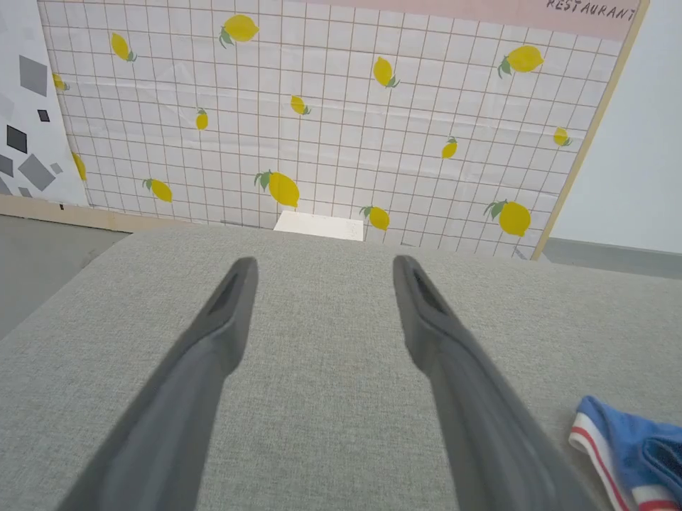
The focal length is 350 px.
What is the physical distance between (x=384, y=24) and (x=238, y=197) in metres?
0.493

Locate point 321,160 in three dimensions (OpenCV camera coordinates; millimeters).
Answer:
(-46, -218, 793)

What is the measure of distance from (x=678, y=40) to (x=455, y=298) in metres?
0.949

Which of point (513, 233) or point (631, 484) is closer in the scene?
point (631, 484)

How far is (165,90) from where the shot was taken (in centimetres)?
72.3

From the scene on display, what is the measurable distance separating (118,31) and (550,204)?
1.008 m

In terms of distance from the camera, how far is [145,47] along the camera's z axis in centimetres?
67.9

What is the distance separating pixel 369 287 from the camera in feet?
1.040

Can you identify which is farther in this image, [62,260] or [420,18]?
[62,260]

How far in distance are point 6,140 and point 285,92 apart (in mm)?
748

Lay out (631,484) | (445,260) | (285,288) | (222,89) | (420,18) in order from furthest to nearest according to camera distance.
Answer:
(222,89)
(420,18)
(445,260)
(285,288)
(631,484)

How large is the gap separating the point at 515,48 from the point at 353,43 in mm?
303

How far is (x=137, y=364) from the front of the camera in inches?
8.61

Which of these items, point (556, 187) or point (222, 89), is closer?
point (222, 89)

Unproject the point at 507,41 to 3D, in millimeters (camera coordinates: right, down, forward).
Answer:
(309, -399, 654)

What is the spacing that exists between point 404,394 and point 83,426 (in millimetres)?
186

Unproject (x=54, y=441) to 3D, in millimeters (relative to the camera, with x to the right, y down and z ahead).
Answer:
(-151, 99, 170)

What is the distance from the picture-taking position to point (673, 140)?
0.892m

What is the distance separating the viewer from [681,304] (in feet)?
1.167

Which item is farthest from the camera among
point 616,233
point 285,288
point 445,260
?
point 616,233

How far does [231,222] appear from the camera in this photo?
88.9 centimetres

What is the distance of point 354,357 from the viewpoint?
245 millimetres

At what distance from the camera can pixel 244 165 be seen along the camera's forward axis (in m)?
0.808
